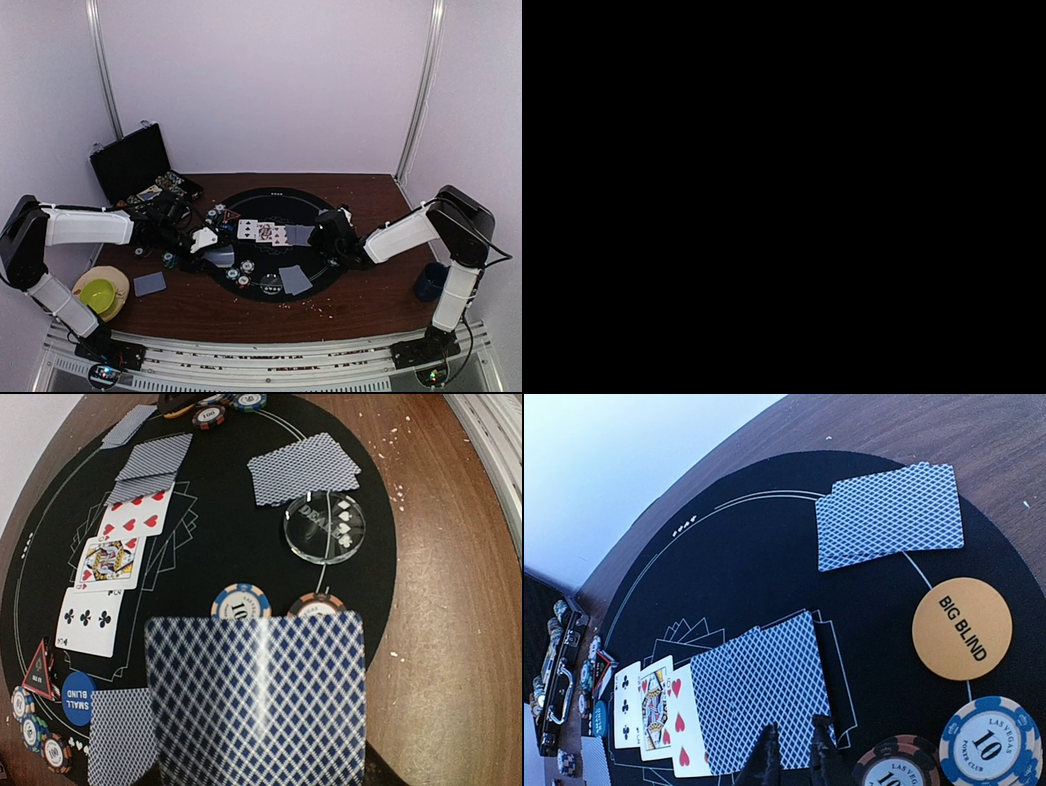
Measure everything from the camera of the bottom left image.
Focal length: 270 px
Prompt: Estimate the camera's range to the blue-backed playing card seen at 257,704.
Options: 12.4 centimetres | 6.1 centimetres
Response: 6.1 centimetres

Prompt: Estimate the camera's range to the Small Blind button seen at 79,698.
Options: 2.8 centimetres | 18.9 centimetres | 10.0 centimetres | 5.3 centimetres
Response: 18.9 centimetres

Prompt: Estimate the camera's range to the surface at 99,735.
Options: 9.6 centimetres | 17.5 centimetres | 58.9 centimetres | 32.1 centimetres
Response: 17.5 centimetres

Prompt: Estimate the camera's range to the surface at 222,549.
Options: 74.6 centimetres | 11.0 centimetres | 20.8 centimetres | 39.4 centimetres
Response: 20.8 centimetres

Prompt: Estimate the camera's range to the surface at 261,664.
Options: 9.2 centimetres | 6.3 centimetres | 2.9 centimetres | 4.3 centimetres
Response: 6.3 centimetres

Prompt: Estimate the camera's range to the surface at 297,601.
Options: 10.3 centimetres | 17.1 centimetres
Response: 17.1 centimetres

Prompt: From the viewpoint of this shot, is the surface at 95,638 under 10 centimetres away?
Options: No | Yes
Response: No

